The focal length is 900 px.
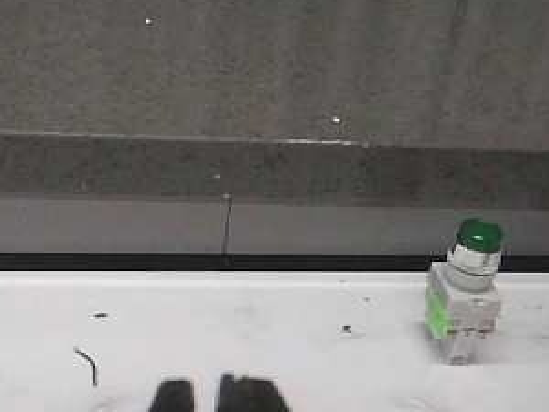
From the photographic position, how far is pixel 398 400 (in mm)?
486

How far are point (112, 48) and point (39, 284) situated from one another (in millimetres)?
180

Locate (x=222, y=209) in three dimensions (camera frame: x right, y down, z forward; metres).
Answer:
(-0.032, 0.002, 0.551)

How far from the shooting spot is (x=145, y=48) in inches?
24.64

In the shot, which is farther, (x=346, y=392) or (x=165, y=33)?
(x=165, y=33)

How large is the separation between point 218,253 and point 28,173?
0.132 m

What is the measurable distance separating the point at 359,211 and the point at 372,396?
0.425ft

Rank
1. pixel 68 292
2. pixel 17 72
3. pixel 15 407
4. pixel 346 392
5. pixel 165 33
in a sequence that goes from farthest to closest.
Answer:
pixel 165 33 > pixel 17 72 > pixel 68 292 > pixel 346 392 > pixel 15 407

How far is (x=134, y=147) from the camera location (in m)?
0.511

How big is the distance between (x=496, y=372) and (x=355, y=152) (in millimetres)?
150

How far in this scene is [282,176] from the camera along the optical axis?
53.8 centimetres

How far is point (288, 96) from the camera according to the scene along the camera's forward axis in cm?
58.6

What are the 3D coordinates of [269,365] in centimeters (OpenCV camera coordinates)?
(-0.3, 8.9, 49.9)

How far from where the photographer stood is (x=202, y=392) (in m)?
0.472

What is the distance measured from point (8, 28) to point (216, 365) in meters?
0.298

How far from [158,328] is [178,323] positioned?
1.3 cm

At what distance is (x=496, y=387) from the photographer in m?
0.507

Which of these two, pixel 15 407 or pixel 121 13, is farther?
pixel 121 13

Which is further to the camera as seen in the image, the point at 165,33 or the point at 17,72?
the point at 165,33

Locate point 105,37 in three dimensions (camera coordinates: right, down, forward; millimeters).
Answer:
(-121, -120, 638)

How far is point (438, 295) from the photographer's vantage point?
51.1 cm

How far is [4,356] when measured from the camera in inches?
18.69

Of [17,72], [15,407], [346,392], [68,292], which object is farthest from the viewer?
[17,72]
